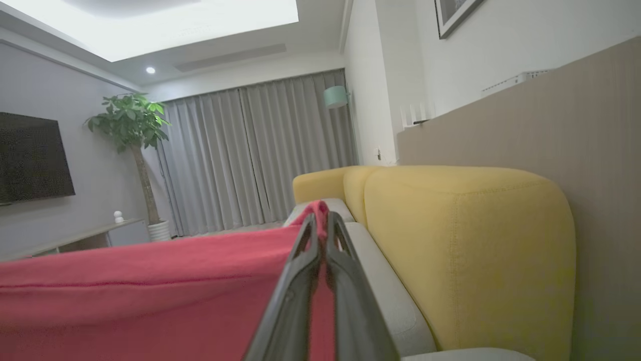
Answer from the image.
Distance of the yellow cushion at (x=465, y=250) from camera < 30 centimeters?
No.
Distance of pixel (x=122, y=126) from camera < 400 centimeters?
Yes.
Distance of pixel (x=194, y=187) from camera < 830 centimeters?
Yes.
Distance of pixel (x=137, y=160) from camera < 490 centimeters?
Yes.
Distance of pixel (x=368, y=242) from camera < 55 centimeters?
No.
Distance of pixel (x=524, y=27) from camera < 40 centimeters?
No.
